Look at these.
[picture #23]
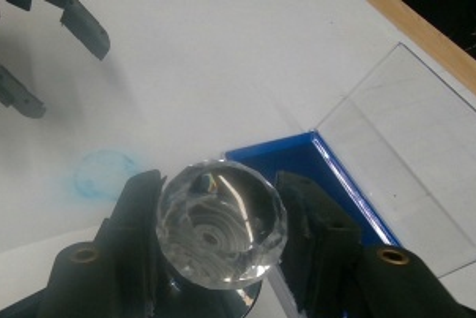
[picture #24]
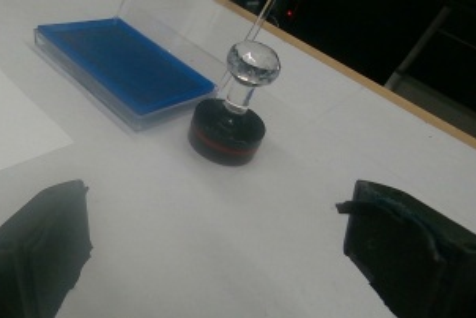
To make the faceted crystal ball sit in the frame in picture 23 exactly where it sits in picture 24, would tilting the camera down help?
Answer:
yes
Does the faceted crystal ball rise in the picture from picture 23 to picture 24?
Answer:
yes
